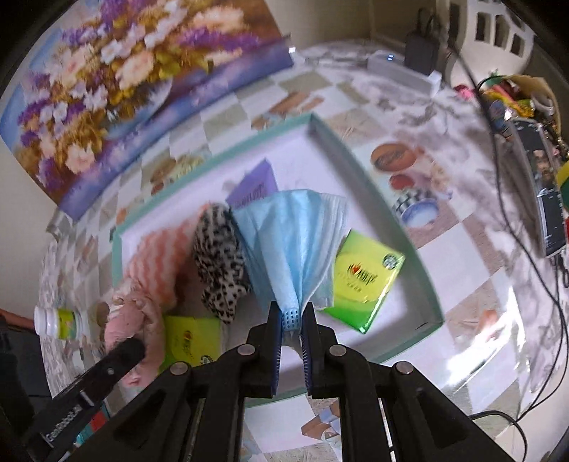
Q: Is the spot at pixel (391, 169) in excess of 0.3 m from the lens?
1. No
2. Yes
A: 1
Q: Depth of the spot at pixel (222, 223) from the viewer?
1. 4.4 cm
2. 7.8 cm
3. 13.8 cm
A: 3
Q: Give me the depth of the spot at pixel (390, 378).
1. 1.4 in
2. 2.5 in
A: 2
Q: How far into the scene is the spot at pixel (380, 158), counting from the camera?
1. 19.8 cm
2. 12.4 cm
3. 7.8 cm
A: 1
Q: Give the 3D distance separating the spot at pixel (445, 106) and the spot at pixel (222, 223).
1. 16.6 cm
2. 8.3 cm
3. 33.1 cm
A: 3
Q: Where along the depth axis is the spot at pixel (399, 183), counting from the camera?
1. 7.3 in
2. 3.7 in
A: 1
